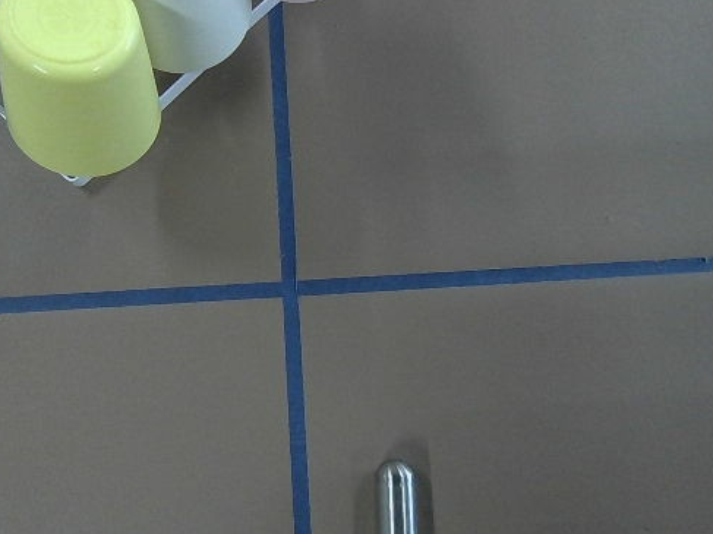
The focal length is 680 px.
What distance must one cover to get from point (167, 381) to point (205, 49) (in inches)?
7.73

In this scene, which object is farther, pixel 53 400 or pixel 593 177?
pixel 593 177

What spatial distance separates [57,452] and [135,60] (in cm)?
24.2

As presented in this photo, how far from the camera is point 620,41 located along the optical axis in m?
0.456

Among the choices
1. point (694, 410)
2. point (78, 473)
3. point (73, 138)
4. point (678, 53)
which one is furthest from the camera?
point (678, 53)

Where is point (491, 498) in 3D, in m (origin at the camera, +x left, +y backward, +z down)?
(-0.081, -0.414, 0.139)

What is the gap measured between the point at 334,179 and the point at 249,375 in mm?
134

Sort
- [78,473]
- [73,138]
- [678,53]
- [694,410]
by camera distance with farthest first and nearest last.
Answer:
[678,53] → [694,410] → [78,473] → [73,138]

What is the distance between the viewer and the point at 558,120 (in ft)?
1.465

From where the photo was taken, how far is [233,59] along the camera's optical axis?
0.438m

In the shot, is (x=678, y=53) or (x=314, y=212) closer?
(x=314, y=212)

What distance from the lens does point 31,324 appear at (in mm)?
410

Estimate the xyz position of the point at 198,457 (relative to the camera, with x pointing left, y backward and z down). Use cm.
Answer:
(9.5, -40.6, 11.4)

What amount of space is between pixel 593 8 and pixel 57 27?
13.54 inches

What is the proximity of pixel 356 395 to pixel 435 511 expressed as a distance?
83 mm

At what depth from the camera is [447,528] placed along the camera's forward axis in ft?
1.344

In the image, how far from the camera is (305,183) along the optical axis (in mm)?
431

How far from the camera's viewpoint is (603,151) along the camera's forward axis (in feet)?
1.461

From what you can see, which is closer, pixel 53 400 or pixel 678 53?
pixel 53 400

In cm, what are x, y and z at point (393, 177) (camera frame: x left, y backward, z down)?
(-2.3, -43.5, -5.7)

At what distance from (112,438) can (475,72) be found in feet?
1.062

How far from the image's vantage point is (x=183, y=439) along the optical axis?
40.7 cm

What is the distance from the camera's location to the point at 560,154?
1.455 ft
